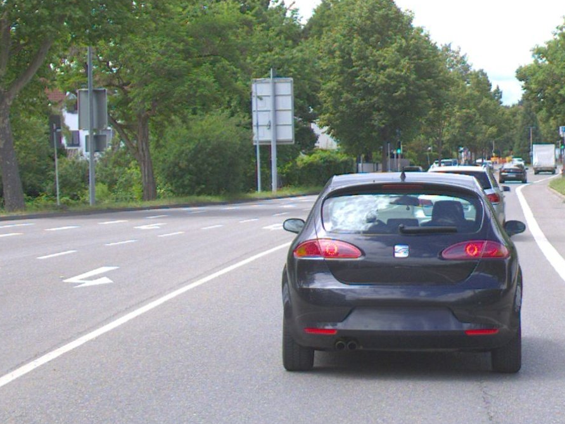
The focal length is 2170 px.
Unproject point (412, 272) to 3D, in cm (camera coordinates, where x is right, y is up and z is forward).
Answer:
(87, -41, 1454)

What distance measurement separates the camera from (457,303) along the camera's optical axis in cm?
1447

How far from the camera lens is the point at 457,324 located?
14164 mm

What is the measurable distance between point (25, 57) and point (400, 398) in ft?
180

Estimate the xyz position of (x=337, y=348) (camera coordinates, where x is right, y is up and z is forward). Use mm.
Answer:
(372, -913, 14686)

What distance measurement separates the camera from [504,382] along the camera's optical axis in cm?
1488

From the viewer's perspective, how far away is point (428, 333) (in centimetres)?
1446

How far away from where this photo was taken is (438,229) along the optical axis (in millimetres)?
15533

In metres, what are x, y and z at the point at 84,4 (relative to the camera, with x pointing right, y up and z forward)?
(-5.93, 6.19, 65.41)

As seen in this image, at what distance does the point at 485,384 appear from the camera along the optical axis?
14.9 m

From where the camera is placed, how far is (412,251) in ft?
47.8

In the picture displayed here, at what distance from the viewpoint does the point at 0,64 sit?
63669 millimetres

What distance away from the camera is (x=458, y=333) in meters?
14.4
